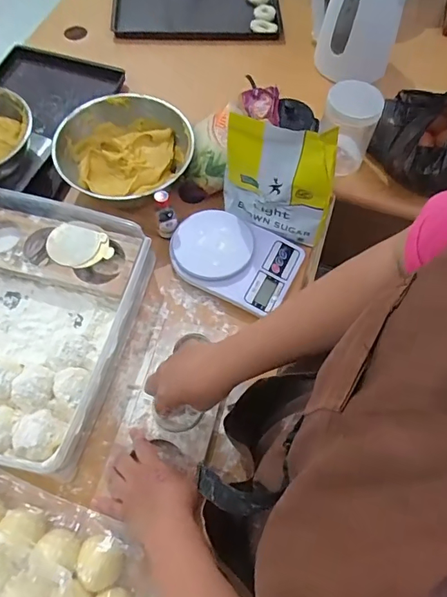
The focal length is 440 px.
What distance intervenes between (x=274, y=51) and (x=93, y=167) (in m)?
0.508

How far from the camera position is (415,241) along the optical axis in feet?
1.168

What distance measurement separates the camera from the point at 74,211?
674 mm

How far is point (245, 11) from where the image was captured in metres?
1.048

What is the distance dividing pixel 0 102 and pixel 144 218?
0.325 meters

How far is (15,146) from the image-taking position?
2.360ft

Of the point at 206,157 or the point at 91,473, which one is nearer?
the point at 91,473

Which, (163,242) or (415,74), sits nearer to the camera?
(163,242)

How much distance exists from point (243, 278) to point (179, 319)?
0.379 feet

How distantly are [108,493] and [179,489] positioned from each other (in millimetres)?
118

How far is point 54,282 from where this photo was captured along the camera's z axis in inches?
26.19

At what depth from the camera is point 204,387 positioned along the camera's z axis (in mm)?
484

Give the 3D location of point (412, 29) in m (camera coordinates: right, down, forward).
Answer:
(0.455, -0.646, 1.050)

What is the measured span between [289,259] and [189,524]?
41.5 centimetres

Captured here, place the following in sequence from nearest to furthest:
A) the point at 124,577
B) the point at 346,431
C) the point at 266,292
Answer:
the point at 346,431 < the point at 124,577 < the point at 266,292

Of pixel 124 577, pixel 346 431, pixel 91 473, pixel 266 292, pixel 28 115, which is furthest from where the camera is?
pixel 28 115

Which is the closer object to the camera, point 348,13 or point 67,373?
point 67,373

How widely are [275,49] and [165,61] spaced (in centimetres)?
24.3

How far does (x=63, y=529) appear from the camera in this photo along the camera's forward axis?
50.8 centimetres

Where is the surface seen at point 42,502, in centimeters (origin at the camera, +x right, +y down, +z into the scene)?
(-21.7, 24.5, 52.4)

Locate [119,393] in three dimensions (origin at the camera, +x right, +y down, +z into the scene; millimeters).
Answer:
(-145, 132, 608)

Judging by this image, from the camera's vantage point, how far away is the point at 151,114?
0.762 m

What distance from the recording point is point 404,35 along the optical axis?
1056 millimetres
